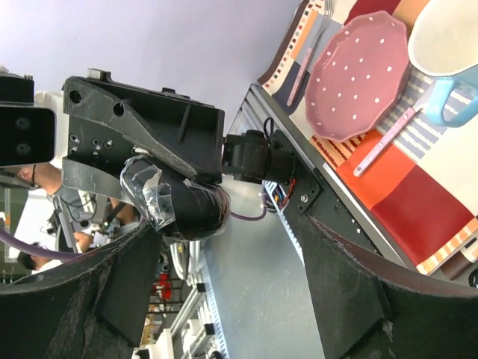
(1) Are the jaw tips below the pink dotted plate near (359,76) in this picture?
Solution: Yes.
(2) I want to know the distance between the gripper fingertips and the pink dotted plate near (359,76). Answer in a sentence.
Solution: Right now, the pink dotted plate near (359,76) is 398 mm from the gripper tips.
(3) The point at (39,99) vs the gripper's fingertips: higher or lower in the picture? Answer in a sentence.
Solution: In the picture, the point at (39,99) appears higher than the gripper's fingertips.
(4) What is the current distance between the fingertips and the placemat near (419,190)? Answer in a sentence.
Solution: The gap between the jaw tips and the placemat near (419,190) is about 300 mm.
